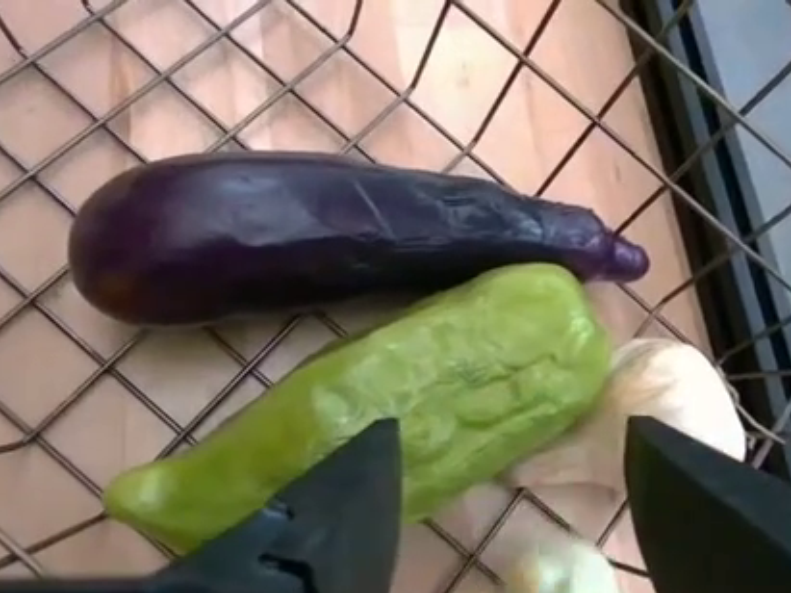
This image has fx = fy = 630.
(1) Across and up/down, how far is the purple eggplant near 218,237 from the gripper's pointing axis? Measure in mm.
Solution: left by 68 millimetres; up by 26 millimetres
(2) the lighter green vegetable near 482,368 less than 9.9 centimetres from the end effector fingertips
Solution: yes
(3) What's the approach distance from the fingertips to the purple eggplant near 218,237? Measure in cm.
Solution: 6.1 centimetres
